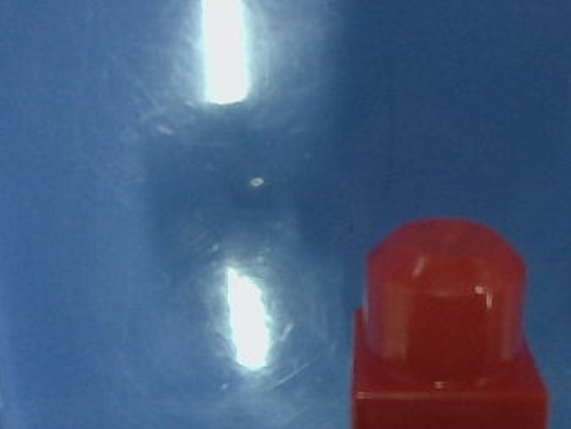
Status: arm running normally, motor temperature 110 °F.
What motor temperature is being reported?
The reported motor temperature is 110 °F.

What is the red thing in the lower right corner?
It is a glossy red piece with a rounded top on a squarish base, probably part of the gripper.

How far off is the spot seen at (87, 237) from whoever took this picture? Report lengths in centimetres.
18.9

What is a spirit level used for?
A spirit level is used to check whether a surface is perfectly horizontal or vertical.

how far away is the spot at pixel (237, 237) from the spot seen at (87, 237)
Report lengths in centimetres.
3.4

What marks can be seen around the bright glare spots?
Fine, faint scratches

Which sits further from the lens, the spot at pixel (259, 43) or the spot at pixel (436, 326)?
spot at pixel (259, 43)

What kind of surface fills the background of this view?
It is a smooth, shiny blue surface.

